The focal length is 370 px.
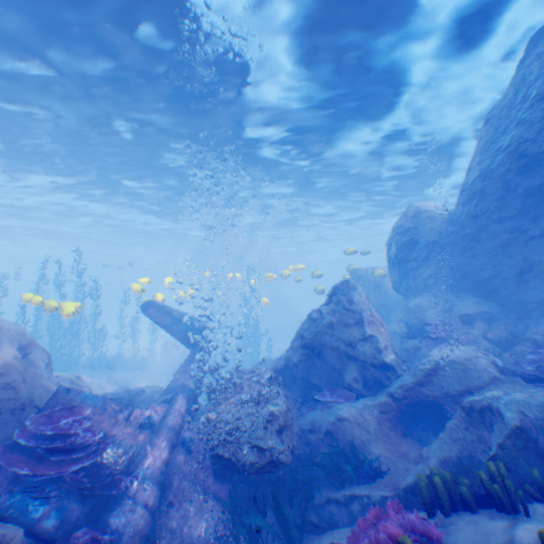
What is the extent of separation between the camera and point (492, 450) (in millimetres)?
6462

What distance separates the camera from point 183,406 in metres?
9.03

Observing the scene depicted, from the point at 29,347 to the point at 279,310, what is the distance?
123 ft

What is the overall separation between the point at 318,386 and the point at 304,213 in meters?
24.3

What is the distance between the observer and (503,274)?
12111mm

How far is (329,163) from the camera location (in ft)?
71.4

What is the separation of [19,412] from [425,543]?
818cm

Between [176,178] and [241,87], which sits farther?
[176,178]

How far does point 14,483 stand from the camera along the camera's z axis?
6.32 metres

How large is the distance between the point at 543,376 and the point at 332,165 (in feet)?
52.4

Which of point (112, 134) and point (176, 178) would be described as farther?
point (176, 178)

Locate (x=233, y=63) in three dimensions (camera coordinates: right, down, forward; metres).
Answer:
(-1.38, -7.32, 12.60)

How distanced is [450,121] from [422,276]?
790 cm

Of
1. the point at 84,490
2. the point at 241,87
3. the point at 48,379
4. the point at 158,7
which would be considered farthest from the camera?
the point at 241,87

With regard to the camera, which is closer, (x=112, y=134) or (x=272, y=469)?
(x=272, y=469)

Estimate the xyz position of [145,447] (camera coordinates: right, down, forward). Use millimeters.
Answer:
(-2638, 3634, 7731)

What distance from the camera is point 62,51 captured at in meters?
11.8

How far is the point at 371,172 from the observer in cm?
2335

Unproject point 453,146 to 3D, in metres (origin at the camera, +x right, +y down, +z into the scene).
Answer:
(9.59, -6.67, 19.66)

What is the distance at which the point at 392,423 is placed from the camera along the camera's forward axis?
31.5 feet

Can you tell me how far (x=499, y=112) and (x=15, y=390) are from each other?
15562 mm

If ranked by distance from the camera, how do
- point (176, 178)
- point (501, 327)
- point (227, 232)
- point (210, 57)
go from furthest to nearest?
point (227, 232) → point (176, 178) → point (210, 57) → point (501, 327)

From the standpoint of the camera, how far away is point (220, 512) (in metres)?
7.87
